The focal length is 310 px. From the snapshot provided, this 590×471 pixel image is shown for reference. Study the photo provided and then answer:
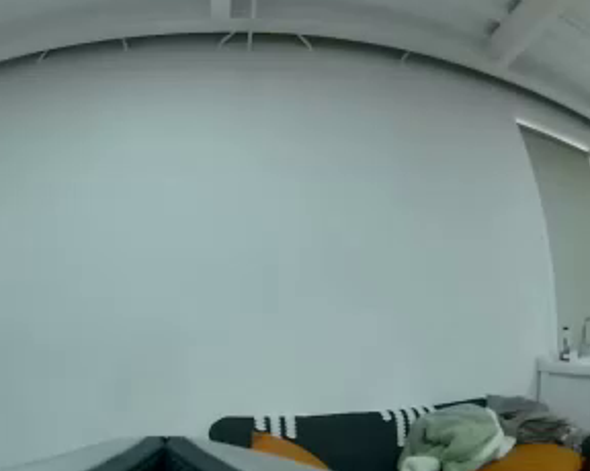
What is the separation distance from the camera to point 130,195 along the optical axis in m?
1.30

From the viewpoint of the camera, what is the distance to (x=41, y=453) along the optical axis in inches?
33.18

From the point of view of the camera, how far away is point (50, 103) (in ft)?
4.29

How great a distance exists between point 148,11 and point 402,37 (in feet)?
4.72

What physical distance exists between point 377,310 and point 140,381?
112.1 centimetres

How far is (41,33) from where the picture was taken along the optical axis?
1233 mm

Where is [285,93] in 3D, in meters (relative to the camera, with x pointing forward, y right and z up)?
(1.692, -0.015, 0.763)

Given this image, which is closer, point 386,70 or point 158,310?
point 158,310

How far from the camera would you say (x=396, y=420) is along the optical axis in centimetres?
131.8

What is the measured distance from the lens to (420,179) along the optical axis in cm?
177.5

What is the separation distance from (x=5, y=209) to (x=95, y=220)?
517 mm

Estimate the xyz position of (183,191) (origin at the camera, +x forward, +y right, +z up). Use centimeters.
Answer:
(137.8, -49.7, 21.5)

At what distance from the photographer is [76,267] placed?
1.13m

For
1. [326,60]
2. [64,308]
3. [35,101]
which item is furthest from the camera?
[326,60]

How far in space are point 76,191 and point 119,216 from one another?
266 millimetres

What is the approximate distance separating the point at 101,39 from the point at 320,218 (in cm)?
151.5

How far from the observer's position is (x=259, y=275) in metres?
1.37

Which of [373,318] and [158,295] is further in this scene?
[373,318]

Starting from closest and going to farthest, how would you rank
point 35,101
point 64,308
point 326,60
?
1. point 64,308
2. point 35,101
3. point 326,60

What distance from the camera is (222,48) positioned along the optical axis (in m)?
1.68

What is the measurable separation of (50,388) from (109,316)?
445 millimetres

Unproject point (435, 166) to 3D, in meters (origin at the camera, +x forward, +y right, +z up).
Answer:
(1.833, 0.790, 0.382)

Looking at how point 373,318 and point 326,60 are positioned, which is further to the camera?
point 326,60
